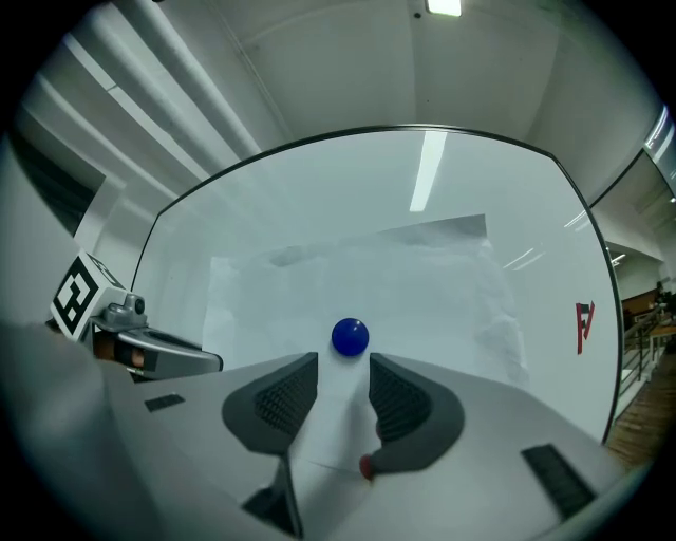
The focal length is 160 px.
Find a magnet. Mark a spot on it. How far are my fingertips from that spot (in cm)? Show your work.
Where the fingertips would meet: pixel (329, 347), depth ≈ 10.7 cm
Magnet: pixel (350, 336), depth ≈ 11.3 cm
Ahead = object depth - fingertip depth = 11.3 - 10.7 = 0.6 cm
Right of the fingertips ≈ 1.5 cm
Down from the fingertips ≈ -0.5 cm
Total distance = sqrt(ahead^2 + right^2 + down^2) = sqrt(0.6^2 + 1.5^2 + (-0.5)^2) = 1.7 cm
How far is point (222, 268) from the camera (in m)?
0.18
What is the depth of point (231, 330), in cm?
14.7
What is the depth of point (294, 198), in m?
0.19
